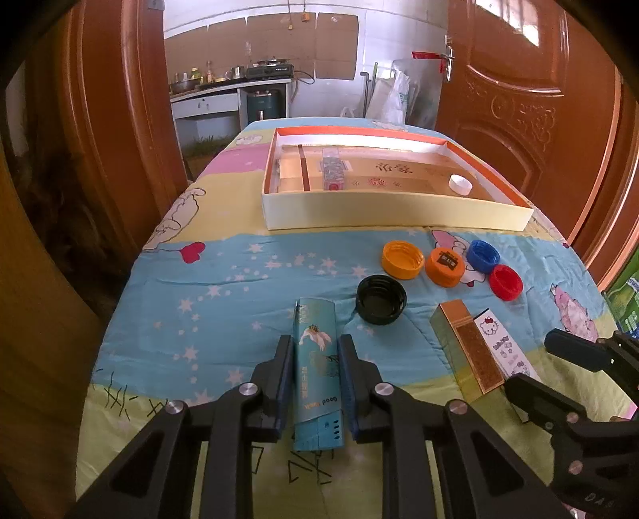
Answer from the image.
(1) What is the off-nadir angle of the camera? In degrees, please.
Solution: 46
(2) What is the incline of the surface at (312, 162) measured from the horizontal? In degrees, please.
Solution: 1
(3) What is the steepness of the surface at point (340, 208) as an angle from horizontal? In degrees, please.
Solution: 89
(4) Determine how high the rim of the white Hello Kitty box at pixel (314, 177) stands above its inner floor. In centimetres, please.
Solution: 2.6
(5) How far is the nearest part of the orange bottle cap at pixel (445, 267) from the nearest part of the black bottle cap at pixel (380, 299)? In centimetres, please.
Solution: 3.3
